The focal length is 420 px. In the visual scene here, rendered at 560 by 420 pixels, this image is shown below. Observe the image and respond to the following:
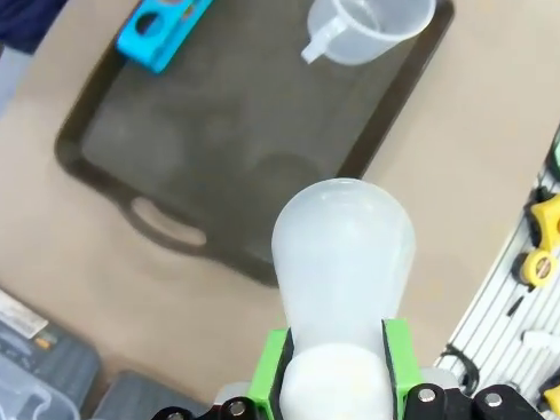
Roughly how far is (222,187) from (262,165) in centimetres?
4.6

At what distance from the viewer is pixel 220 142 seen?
41.7cm

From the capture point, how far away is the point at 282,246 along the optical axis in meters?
0.202

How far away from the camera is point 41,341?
14.11 inches

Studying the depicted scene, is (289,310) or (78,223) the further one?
(78,223)

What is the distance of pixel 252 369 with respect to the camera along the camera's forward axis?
44.9cm

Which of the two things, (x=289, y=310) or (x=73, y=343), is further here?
(x=73, y=343)

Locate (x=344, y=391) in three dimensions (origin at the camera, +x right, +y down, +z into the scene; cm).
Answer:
(1.9, 5.4, 11.5)

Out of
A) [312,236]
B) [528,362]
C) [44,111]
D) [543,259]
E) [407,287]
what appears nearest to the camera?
[312,236]

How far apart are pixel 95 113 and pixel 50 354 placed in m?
0.246

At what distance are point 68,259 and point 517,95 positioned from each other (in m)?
0.572

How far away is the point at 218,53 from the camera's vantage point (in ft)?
1.335

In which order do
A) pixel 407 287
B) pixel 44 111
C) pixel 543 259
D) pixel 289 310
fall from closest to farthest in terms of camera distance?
pixel 289 310 → pixel 44 111 → pixel 407 287 → pixel 543 259

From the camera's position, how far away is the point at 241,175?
0.423 m

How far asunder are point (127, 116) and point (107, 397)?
280 millimetres

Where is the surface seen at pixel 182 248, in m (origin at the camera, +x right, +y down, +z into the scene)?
(-0.094, 0.037, 0.391)

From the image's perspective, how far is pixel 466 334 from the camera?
25.02 inches

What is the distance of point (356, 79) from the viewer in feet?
1.405

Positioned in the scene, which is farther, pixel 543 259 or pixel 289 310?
pixel 543 259

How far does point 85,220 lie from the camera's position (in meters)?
0.409

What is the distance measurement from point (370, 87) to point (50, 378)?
0.431m

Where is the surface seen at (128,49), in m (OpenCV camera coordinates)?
(-0.140, -0.149, 0.348)
